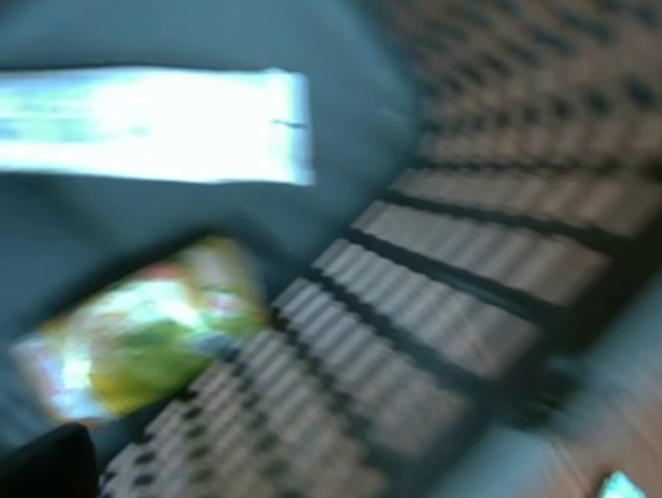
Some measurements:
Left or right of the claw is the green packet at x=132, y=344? Left
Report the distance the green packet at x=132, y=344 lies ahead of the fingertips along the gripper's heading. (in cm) ~19.2 cm
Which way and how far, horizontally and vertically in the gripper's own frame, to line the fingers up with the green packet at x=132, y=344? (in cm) Left: 13.6 cm and down: 11.0 cm
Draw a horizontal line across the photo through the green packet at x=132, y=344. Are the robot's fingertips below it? Yes
